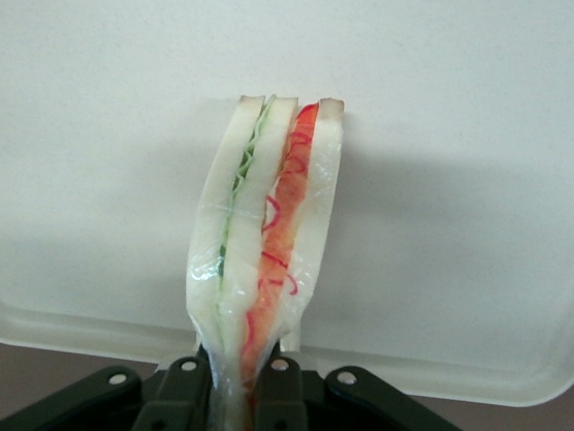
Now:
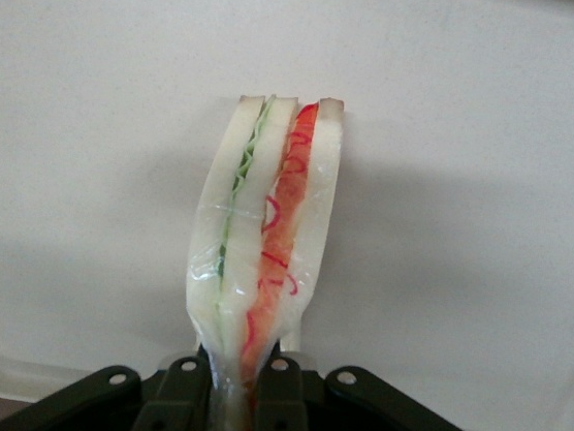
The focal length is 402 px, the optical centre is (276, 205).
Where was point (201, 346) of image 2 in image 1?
on the gripper
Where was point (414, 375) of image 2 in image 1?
[412, 312]
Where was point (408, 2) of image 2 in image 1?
out of view
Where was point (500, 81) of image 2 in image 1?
[490, 2]
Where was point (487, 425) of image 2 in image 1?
[485, 360]
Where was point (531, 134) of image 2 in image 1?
[523, 58]
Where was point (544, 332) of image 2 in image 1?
[540, 264]
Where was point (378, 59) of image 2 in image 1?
out of view
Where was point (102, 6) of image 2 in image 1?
out of view
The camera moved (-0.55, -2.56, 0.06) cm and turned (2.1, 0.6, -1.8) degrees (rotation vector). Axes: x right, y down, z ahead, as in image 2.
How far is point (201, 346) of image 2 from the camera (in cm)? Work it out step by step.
Same point in image 1: it moves with the camera, so can't triangulate
Depth ≈ 13.1 cm
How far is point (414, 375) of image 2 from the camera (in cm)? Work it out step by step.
Same point in image 1: (412, 312)
Lens distortion: small
Without the rotation = (412, 312) rotated by (-2.1, -0.6, 1.8) degrees = (405, 332)
Disparity in y = 332 - 375 = -43 px
Pixels from centre = 332 - 205 = 127 px
Depth = (focal length * move down - pixels from centre * move ahead) / disparity = (402 * (-2.56) - 127 * 0.06) / (-43) = (-1029.12 - 7.62) / (-43) = -1036.74 / (-43) = 24.1 cm
